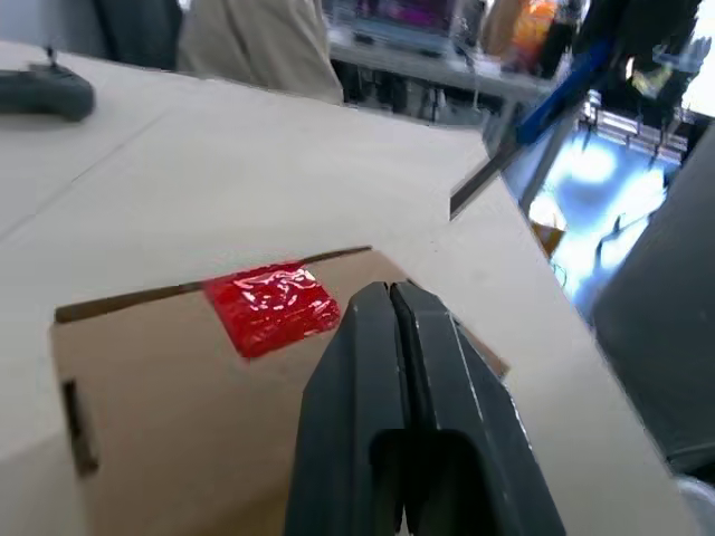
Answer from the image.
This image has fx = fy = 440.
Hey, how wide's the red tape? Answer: 42 millimeters
